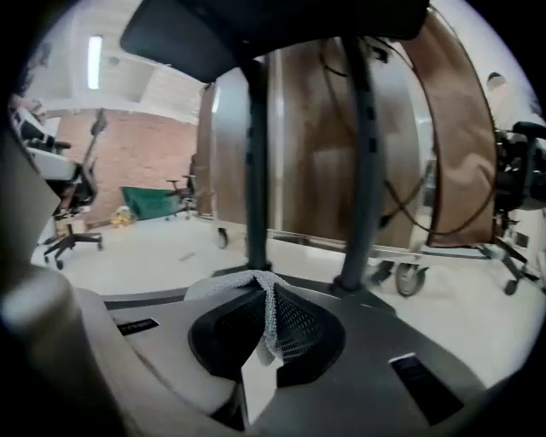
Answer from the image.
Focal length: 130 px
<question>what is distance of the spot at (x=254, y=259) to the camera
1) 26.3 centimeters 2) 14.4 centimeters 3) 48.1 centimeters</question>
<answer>1) 26.3 centimeters</answer>
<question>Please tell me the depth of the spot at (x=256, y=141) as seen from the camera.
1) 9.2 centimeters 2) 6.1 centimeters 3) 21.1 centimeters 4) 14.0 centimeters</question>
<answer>3) 21.1 centimeters</answer>
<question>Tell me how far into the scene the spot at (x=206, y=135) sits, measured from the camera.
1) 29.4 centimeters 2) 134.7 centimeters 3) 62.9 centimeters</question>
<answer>3) 62.9 centimeters</answer>
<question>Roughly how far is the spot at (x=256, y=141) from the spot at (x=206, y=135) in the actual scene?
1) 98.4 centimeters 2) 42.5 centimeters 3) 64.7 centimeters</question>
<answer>3) 64.7 centimeters</answer>
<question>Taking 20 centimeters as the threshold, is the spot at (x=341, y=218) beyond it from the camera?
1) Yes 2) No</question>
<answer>1) Yes</answer>
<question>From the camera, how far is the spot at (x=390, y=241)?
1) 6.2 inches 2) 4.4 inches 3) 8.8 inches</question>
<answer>3) 8.8 inches</answer>
